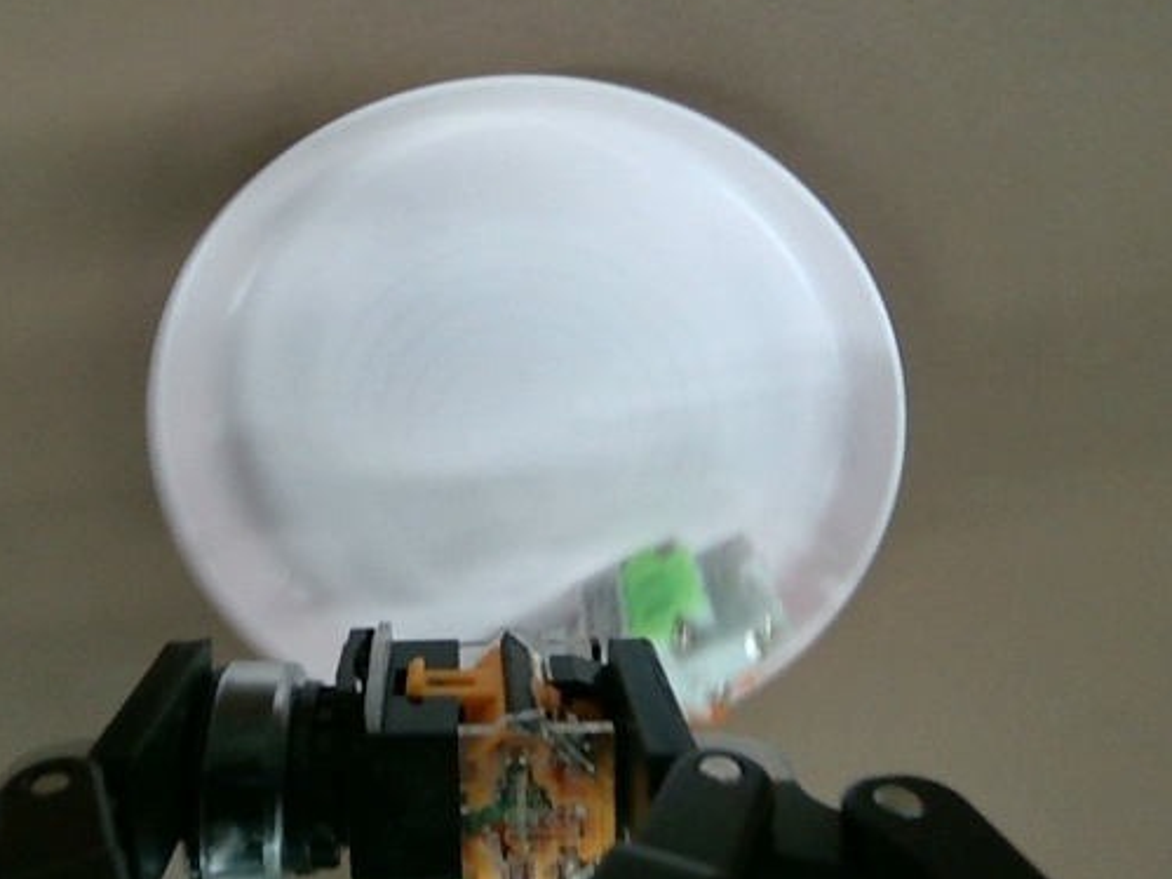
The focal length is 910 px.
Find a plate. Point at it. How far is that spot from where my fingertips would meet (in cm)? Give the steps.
Where the fingertips would meet: at (407, 673), depth ≈ 16.4 cm
Plate: at (522, 339), depth ≈ 23.0 cm
Forward = object depth - fingertip depth = 23.0 - 16.4 = 6.6 cm
Right of the fingertips ≈ 2.5 cm
Down from the fingertips ≈ -6.0 cm
Straight-line distance = sqrt(forward^2 + right^2 + down^2) = sqrt(6.6^2 + 2.5^2 + (-6.0)^2) = 9.3 cm
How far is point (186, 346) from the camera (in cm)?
22.6
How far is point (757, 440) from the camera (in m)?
0.234
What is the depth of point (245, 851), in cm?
12.9
